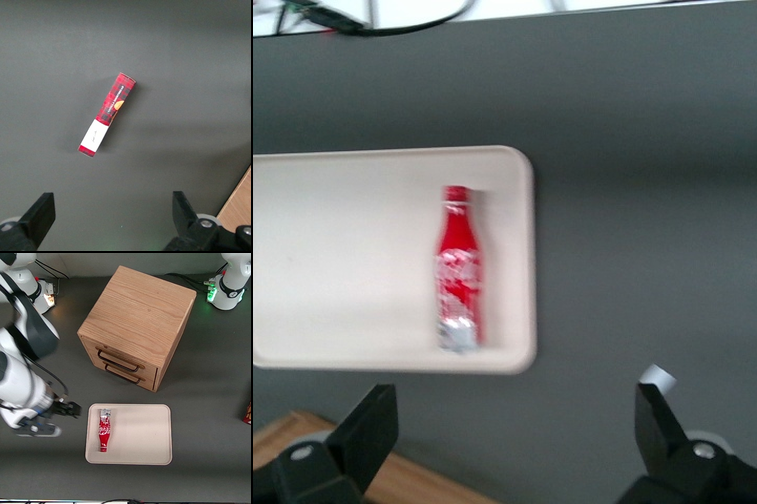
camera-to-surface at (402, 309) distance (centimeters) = 50.9
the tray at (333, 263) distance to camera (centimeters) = 52.1
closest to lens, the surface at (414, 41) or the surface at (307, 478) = surface at (307, 478)
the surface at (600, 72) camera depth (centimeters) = 46.4
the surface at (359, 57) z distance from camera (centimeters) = 50.6
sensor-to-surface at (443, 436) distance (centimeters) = 51.1
